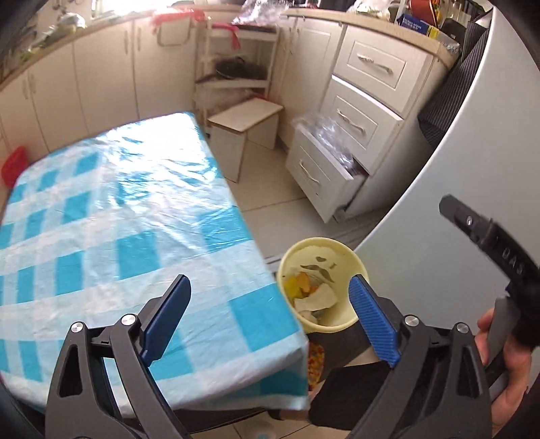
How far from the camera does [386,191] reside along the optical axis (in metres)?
0.73

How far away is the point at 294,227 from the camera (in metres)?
0.82

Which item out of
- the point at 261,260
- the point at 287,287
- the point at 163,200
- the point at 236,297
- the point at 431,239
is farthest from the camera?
the point at 287,287

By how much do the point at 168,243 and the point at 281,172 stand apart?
83.8cm

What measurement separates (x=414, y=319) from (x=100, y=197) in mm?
368

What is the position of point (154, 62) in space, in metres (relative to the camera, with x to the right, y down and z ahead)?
(-0.622, -0.856, 0.755)

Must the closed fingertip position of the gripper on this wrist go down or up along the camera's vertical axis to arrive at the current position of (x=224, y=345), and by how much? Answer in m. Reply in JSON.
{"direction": "down", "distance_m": 0.081}

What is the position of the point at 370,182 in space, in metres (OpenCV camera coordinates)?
(0.344, -0.126, 0.632)

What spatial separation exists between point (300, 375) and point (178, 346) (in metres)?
0.12

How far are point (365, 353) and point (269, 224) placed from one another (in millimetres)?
598

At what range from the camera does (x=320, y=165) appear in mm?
678

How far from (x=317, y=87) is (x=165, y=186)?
2.351 feet

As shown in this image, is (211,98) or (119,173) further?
(211,98)

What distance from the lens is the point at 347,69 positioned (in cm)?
52.8

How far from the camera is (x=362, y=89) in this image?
51.2 cm

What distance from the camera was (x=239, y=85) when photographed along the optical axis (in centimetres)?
90.0

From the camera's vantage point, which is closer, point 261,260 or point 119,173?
point 261,260

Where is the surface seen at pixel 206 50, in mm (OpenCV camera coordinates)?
(-286, -785, 695)

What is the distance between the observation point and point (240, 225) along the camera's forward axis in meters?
0.25

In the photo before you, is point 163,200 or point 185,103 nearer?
point 163,200

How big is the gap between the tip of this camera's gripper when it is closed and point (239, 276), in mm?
87

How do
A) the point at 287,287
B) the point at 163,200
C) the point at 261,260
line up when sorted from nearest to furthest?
the point at 261,260 < the point at 163,200 < the point at 287,287

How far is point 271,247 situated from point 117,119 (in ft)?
3.88

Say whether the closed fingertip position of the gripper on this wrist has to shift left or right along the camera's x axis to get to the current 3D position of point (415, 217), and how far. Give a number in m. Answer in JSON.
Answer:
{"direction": "right", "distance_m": 0.306}

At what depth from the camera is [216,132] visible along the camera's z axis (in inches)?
30.40

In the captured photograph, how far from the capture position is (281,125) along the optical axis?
1000 mm

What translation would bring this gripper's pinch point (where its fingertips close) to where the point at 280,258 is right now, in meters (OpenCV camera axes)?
(0.042, 0.102, 0.592)
